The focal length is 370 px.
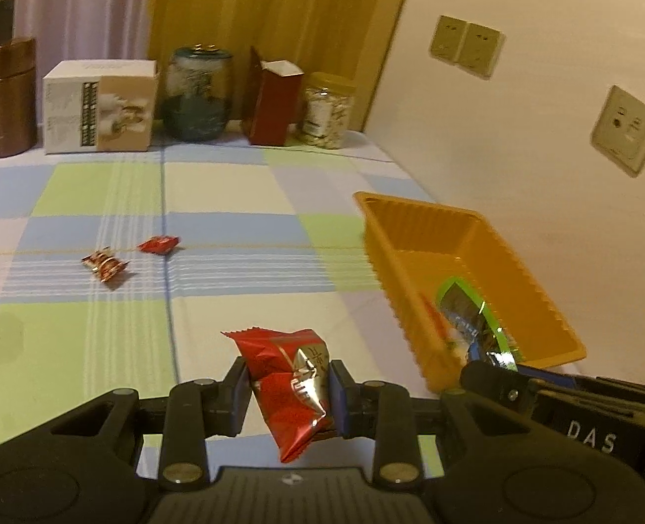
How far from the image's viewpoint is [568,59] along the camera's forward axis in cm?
37.2

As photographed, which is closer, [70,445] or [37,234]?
[70,445]

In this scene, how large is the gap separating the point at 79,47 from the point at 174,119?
1.024 meters

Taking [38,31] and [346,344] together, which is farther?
[38,31]

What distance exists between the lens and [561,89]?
395 millimetres

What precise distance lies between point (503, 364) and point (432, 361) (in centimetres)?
12.4

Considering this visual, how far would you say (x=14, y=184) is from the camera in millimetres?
379

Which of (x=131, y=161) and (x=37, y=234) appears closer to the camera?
(x=37, y=234)

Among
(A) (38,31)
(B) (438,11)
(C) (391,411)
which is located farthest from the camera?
(A) (38,31)

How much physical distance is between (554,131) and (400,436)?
515 mm

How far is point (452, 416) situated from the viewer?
0.081 m

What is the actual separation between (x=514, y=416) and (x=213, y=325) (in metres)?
0.276

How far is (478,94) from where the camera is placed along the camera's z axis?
53.7 centimetres

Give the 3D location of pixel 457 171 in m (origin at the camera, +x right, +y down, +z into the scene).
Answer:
(0.236, -0.157, 0.603)

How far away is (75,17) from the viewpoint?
94.5cm

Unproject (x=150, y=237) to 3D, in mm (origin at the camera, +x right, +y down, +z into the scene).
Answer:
(-191, -29, 383)

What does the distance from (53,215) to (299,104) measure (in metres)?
0.509

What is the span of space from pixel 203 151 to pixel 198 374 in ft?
1.371

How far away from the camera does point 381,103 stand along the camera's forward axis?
78.0cm

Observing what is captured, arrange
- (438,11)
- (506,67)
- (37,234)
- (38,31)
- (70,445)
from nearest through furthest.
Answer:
1. (70,445)
2. (37,234)
3. (506,67)
4. (438,11)
5. (38,31)

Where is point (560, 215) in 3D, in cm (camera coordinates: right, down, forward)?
(32.7, -6.6, 42.8)

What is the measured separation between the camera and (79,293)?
0.291m

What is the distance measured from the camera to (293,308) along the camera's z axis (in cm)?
35.7
